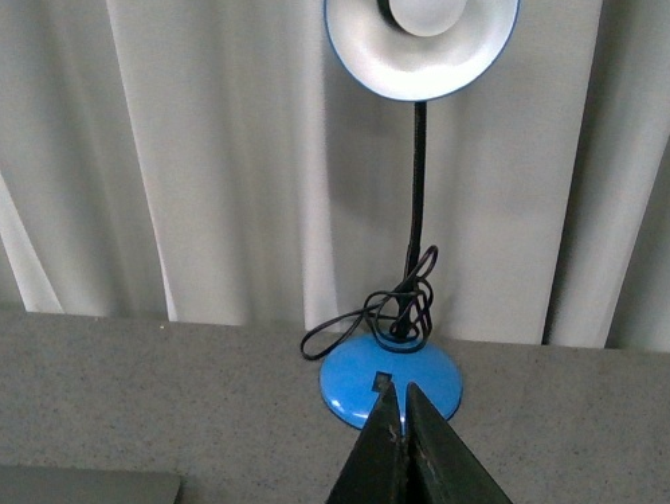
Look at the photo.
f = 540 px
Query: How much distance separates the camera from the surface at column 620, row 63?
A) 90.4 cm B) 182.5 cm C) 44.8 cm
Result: C
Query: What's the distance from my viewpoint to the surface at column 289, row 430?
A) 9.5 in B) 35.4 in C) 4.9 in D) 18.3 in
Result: D
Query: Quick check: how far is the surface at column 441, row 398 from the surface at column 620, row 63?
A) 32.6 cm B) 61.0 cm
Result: A
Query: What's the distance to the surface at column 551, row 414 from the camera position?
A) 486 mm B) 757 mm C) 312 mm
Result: A
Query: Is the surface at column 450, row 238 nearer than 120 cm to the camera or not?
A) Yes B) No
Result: A
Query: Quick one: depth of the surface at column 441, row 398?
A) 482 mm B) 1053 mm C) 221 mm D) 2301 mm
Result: A
